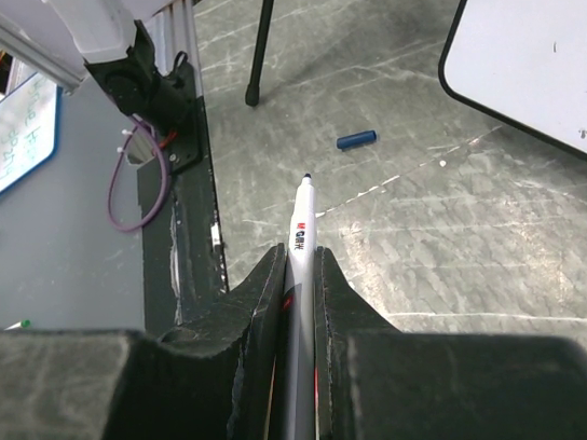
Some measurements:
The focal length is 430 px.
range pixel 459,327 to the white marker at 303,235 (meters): 0.236
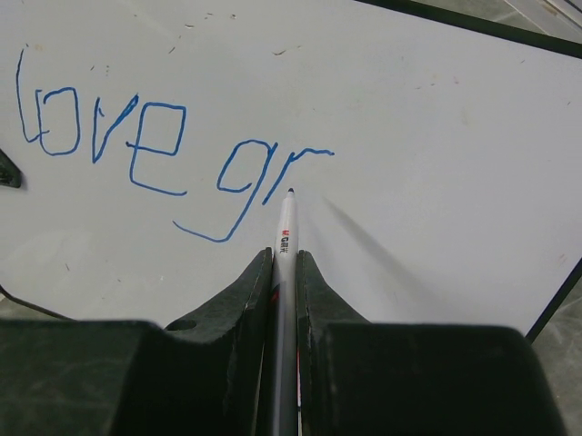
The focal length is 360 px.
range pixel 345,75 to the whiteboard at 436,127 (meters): 0.056
